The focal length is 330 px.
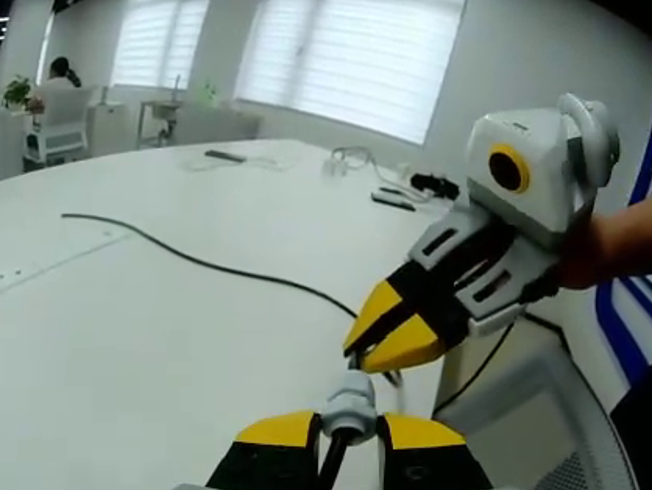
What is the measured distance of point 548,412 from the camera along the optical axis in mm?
214

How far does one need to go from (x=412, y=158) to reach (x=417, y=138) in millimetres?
163

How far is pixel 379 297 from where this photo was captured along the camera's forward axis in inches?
7.67

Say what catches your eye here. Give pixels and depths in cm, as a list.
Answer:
- gland (351, 408): 10.4 cm

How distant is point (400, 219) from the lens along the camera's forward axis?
1.04 metres

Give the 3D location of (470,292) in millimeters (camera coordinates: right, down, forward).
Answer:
(80, 26, 169)

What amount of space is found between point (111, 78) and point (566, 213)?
5239mm

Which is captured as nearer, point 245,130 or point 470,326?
point 470,326

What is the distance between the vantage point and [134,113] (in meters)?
3.41

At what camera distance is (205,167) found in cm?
105.7

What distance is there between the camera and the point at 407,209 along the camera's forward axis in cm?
116.8

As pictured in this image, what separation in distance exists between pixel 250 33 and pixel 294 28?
0.48 metres

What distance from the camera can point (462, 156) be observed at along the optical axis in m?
2.15

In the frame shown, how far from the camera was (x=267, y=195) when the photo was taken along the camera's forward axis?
92.7 centimetres

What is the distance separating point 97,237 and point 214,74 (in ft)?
9.84

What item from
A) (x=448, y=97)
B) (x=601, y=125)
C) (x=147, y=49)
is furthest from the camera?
(x=147, y=49)

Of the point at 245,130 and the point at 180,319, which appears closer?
the point at 180,319

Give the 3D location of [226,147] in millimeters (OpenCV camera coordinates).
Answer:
(-469, -462, 1469)
